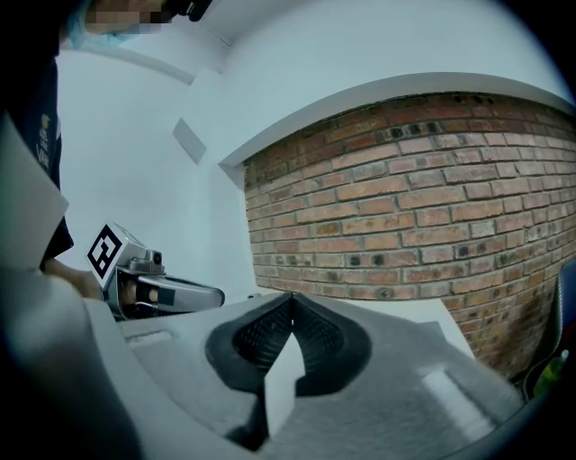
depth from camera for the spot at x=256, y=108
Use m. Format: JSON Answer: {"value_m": 0.460}
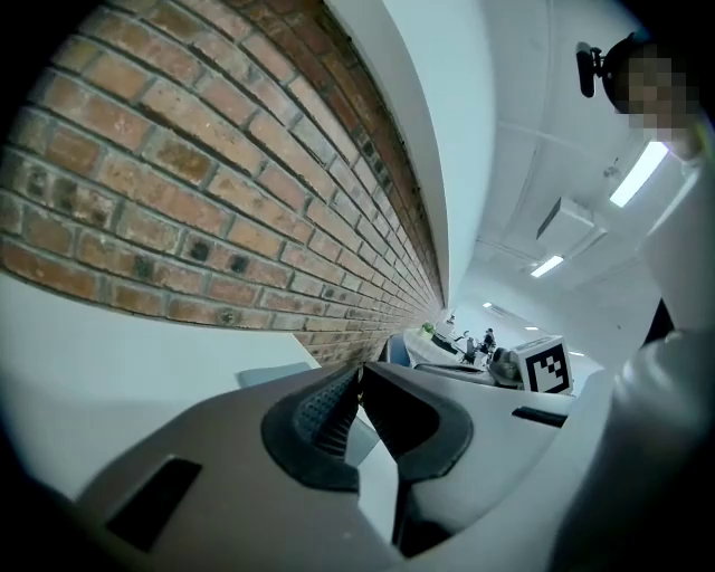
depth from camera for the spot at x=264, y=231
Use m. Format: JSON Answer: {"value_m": 0.305}
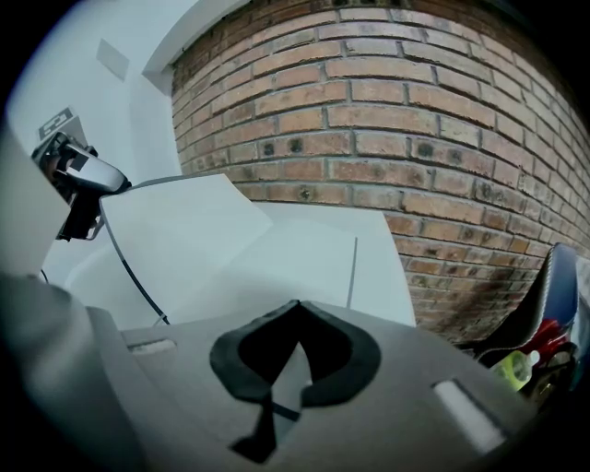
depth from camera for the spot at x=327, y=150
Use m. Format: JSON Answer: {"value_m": 0.290}
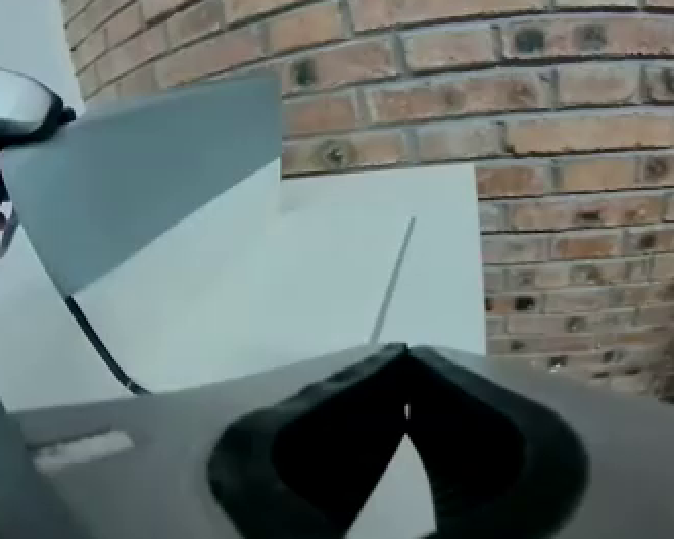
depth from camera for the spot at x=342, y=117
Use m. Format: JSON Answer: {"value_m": 0.388}
